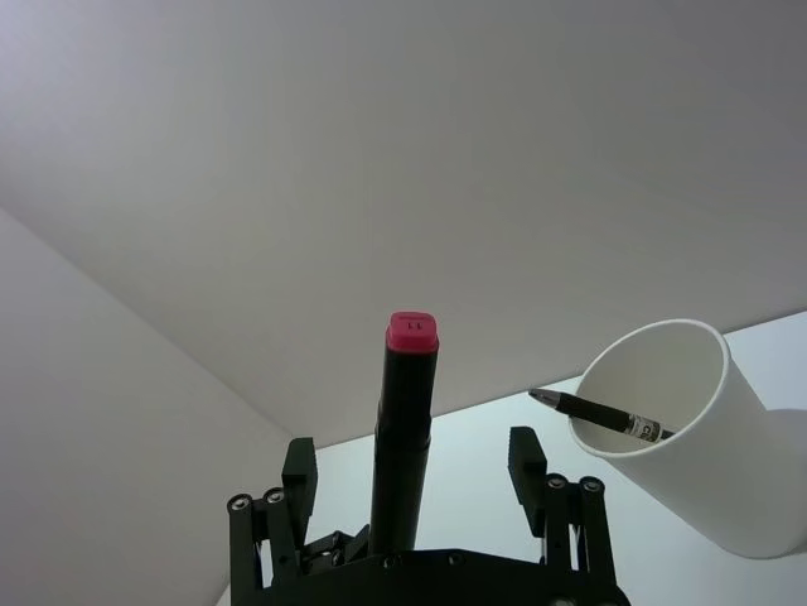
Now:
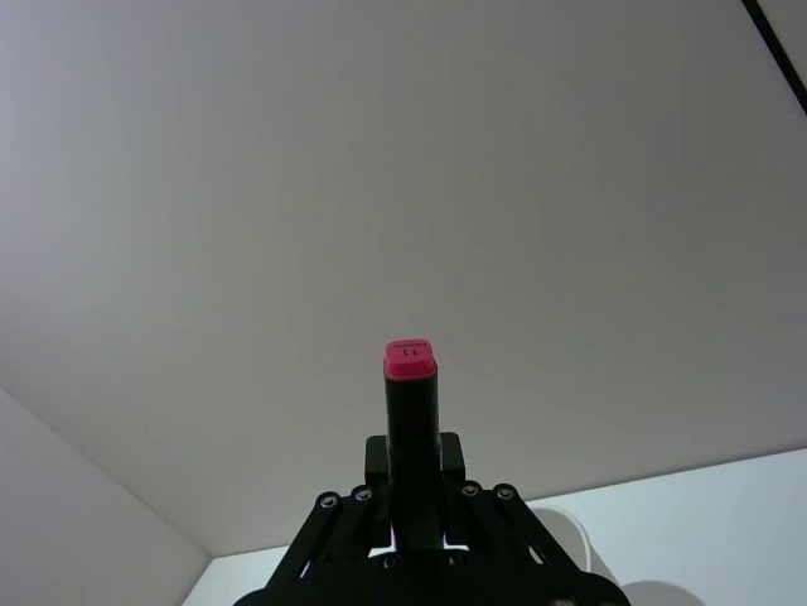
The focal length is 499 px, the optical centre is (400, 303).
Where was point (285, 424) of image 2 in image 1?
[374, 301]
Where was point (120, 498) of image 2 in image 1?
[223, 392]
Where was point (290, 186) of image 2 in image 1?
[375, 25]
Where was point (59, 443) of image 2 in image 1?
[166, 344]
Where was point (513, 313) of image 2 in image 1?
[615, 140]
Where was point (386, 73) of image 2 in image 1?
out of view
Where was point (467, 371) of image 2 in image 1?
[561, 217]
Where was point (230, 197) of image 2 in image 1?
[313, 51]
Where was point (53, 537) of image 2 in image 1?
[172, 423]
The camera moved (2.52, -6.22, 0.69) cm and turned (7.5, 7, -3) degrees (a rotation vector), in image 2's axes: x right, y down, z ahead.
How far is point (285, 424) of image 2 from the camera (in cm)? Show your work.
Match in image 1: (374, 301)
Lens distortion: small
Corrected for the turn = (374, 301) rotated by (-7.5, -7, 3) degrees = (310, 364)
Parallax in y = 364 - 424 = -60 px
Pixels from centre = 364 - 303 = 61 px
Depth = (focal length * move down - pixels from centre * move ahead) / parallax = (499 * (-6.22) - 61 * 0.69) / (-60) = (-3103.78 - 42.09) / (-60) = -3145.87 / (-60) = 52.4 cm
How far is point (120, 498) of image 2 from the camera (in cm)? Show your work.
Match in image 1: (223, 392)
Lens distortion: small
Corrected for the turn = (223, 392) rotated by (-7.5, -7, 3) degrees = (137, 456)
Parallax in y = 456 - 498 = -42 px
Pixels from centre = 456 - 303 = 153 px
Depth = (focal length * move down - pixels from centre * move ahead) / parallax = (499 * (-6.22) - 153 * 0.69) / (-42) = (-3103.78 - 105.57) / (-42) = -3209.35 / (-42) = 76.4 cm
